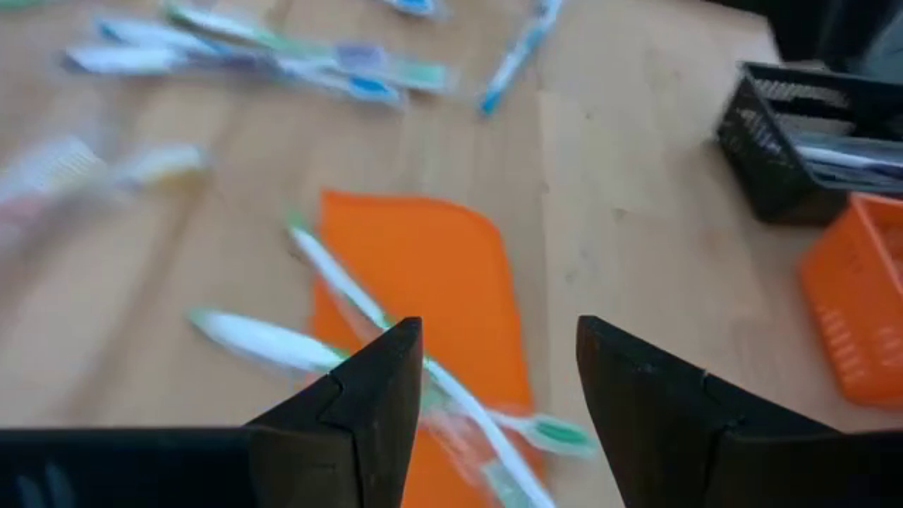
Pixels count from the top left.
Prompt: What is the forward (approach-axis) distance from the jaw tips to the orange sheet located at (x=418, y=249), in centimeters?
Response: 13.0 cm

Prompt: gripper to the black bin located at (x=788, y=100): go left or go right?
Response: Right

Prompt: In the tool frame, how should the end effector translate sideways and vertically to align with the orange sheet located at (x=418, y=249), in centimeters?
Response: 2.9 cm to the left / 2.5 cm down

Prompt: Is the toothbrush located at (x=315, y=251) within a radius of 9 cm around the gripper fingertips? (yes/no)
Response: No

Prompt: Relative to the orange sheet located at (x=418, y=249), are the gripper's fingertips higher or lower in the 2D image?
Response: Lower

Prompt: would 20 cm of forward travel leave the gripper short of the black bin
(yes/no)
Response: Yes

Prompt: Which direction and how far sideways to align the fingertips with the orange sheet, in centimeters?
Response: 2.9 cm to the left

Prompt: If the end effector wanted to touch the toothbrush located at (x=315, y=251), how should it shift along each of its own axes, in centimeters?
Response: 8.0 cm to the left / 2.2 cm down / 11.8 cm forward

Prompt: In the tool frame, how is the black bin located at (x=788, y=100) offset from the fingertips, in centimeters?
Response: 23.6 cm to the right / 4.6 cm up / 25.7 cm forward

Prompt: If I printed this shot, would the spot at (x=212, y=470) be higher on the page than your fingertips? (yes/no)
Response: No

